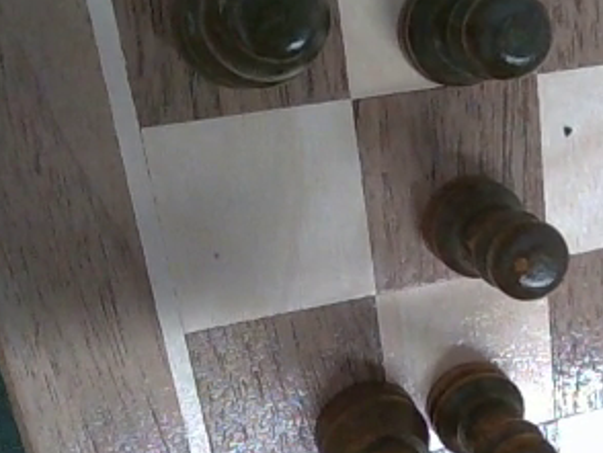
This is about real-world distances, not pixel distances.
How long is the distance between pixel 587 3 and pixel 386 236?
0.047 meters

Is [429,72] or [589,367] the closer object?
[429,72]

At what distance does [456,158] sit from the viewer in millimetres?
123

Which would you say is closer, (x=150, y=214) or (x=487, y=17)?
(x=487, y=17)

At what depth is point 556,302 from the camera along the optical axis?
132mm

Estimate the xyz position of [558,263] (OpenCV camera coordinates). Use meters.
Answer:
(0.033, 0.005, 0.101)

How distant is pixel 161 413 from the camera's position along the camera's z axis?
0.414ft

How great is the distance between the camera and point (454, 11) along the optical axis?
0.327 feet

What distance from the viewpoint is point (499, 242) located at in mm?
103

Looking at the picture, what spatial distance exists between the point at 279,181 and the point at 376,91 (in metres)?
0.019

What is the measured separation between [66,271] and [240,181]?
1.07 inches

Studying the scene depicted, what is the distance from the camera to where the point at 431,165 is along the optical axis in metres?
0.123

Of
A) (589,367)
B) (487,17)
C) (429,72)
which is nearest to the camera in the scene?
(487,17)

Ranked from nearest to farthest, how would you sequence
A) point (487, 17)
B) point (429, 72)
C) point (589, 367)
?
point (487, 17) → point (429, 72) → point (589, 367)

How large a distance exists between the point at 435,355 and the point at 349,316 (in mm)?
17

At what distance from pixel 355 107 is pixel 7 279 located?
2.13 inches

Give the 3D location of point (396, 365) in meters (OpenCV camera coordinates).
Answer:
(0.016, 0.023, 0.130)

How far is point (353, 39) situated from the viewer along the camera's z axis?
4.61 inches

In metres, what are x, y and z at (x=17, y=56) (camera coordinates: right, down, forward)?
(-0.036, -0.022, 0.112)

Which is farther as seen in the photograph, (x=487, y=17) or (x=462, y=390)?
(x=462, y=390)

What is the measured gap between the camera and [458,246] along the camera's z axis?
11.6cm

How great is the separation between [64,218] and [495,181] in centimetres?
6.2

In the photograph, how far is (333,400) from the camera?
0.129 meters
